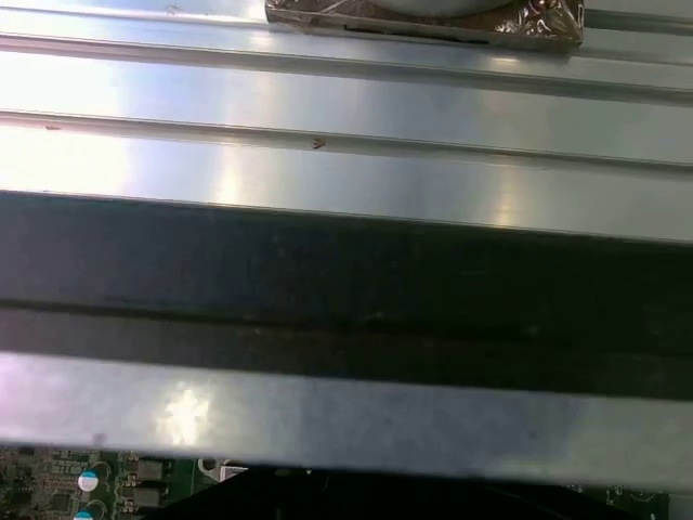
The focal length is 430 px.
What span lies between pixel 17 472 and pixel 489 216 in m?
0.235

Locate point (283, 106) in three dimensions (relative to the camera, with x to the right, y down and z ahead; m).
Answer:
(-0.030, -0.079, 0.215)

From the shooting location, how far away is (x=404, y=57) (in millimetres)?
218

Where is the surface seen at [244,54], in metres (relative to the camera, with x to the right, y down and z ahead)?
(-0.051, -0.107, 0.218)

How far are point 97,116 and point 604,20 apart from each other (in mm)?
265

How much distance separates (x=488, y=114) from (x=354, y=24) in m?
0.081

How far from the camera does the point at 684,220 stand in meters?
0.215

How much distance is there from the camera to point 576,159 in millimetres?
216

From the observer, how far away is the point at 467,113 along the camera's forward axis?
217mm

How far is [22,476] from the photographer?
6.75 inches

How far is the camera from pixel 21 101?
213 millimetres

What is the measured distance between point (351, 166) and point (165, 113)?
0.097 meters

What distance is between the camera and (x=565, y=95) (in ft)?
0.718

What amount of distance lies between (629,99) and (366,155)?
14.0 cm

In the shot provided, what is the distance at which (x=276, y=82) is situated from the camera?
21.7 cm

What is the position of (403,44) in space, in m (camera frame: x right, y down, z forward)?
(0.030, -0.112, 0.218)

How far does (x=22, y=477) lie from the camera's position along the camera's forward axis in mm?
171

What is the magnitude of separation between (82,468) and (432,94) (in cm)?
23.1
